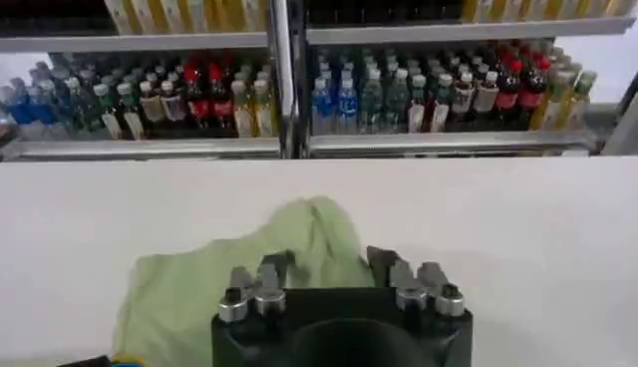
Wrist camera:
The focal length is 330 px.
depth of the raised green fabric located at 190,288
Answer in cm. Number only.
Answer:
21.9
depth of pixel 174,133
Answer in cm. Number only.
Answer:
110.5
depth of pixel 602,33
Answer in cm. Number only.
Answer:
91.6
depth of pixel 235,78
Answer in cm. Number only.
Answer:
105.6
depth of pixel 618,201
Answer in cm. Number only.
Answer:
26.9
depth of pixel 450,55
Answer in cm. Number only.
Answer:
112.1
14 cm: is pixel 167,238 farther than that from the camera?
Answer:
yes
